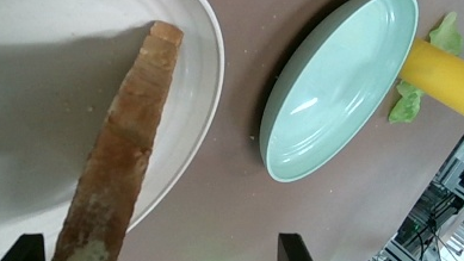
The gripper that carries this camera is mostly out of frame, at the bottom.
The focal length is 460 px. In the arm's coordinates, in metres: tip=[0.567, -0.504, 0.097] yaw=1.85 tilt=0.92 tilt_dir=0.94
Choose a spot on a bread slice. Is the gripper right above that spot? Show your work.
Bread slice: at (98, 218)
Where the gripper would land: (38, 95)
Gap right in the image ≈ -0.013 m, ignoring height (the point only appears right of the landing spot because of the viewpoint)
Gap up in the image ≈ 0.012 m, ignoring height (the point only appears below the landing spot because of the viewpoint)
Image right, in the arm's axes = (cos(yaw), sin(yaw)) = (cos(1.85), sin(1.85)) = (-0.276, 0.961)
Image up, in the arm's axes = (-sin(yaw), cos(yaw)) = (-0.961, -0.276)
Move = gap right · image right + gap up · image up = -0.013 · (-0.276, 0.961) + 0.012 · (-0.961, -0.276) = (-0.008, -0.016) m
Target = tip + move = (0.567, -0.504) + (-0.008, -0.016) = (0.559, -0.520) m
Length of the move = √((-0.008)² + (-0.016)²) = 0.018 m
Lined up (within 0.02 m)? 0.018 < 0.02, so yes
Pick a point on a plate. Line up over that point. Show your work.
Plate: at (342, 72)
Where the gripper would land: (38, 95)
Gap right in the image ≈ 0.272 m
Gap up in the image ≈ -0.149 m, ignoring height (the point only appears above the landing spot because of the viewpoint)
Image right, in the arm's axes = (cos(yaw), sin(yaw)) = (cos(1.85), sin(1.85)) = (-0.276, 0.961)
Image up, in the arm's axes = (-sin(yaw), cos(yaw)) = (-0.961, -0.276)
Move = gap right · image right + gap up · image up = 0.272 · (-0.276, 0.961) + (-0.149) · (-0.961, -0.276) = (0.068, 0.303) m
Target = tip + move = (0.567, -0.504) + (0.068, 0.303) = (0.635, -0.201) m
Length of the move = √(0.068² + 0.303²) = 0.311 m
Lined up already (within 0.02 m)? 0.311 ≥ 0.02, so no
